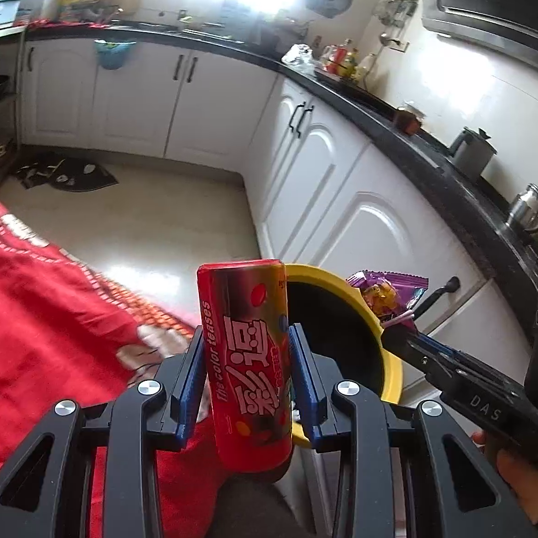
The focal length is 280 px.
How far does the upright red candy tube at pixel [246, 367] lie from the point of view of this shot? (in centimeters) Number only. 9.5
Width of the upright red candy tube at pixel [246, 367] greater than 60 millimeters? no
